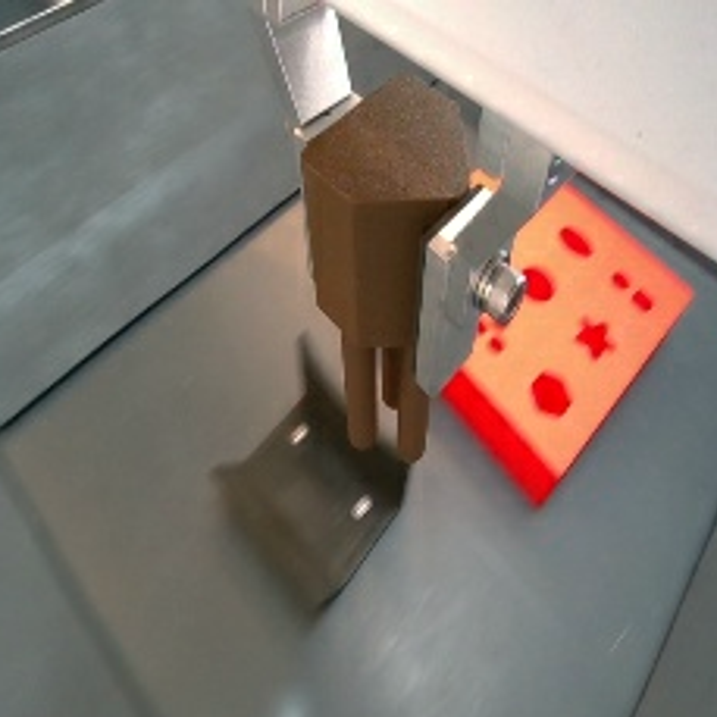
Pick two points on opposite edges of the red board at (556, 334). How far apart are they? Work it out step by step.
True span ≈ 23.6 cm
Edges: (483, 436), (628, 236)
Apparent span = √((628 − 483)² + (436 − 236)²) = 247 px
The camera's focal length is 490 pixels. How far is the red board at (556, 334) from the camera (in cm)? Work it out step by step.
Distance from the camera = focal length × true span ÷ apparent span = 490 × 23.6 ÷ 247 = 46.8 cm
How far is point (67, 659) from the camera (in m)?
0.338
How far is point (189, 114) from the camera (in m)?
0.508
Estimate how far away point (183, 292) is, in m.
0.512
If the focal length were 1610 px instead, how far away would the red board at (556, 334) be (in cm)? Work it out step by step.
Distance from the camera = focal length × true span ÷ apparent span = 1610 × 23.6 ÷ 247 = 153.8 cm
